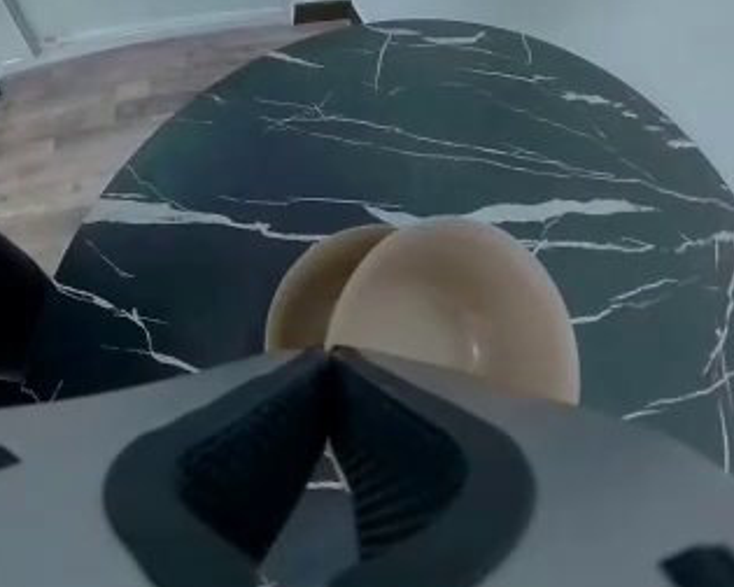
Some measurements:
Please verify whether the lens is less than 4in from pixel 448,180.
No

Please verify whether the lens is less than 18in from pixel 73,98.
No

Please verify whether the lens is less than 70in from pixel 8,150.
Yes

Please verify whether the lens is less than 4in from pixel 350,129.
No

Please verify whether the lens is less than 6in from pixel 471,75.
No

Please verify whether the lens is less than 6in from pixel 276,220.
No

